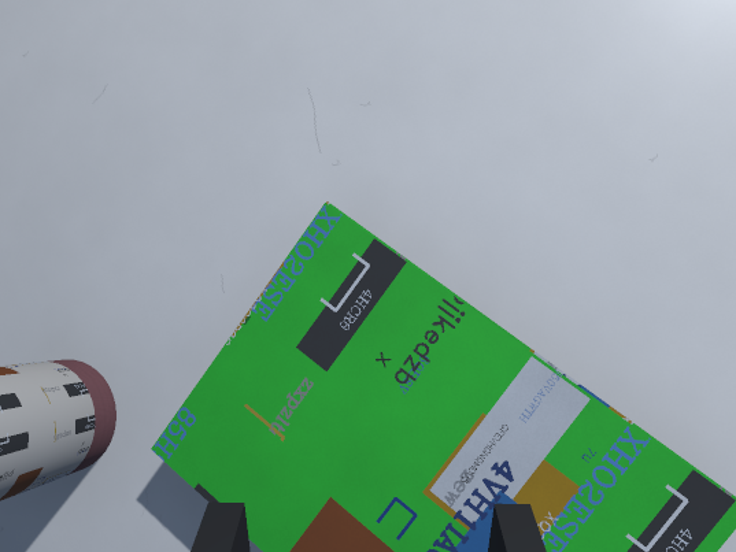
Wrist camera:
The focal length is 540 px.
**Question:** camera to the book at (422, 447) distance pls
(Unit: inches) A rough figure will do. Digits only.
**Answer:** 8

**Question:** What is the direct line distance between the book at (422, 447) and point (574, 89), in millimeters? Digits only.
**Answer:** 164

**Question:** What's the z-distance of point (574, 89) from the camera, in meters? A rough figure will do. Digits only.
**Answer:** 0.23

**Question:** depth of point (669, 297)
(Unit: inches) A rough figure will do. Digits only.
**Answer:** 9

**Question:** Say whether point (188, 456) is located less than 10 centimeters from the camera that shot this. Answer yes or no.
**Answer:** No

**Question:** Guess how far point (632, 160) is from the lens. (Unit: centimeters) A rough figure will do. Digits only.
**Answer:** 23

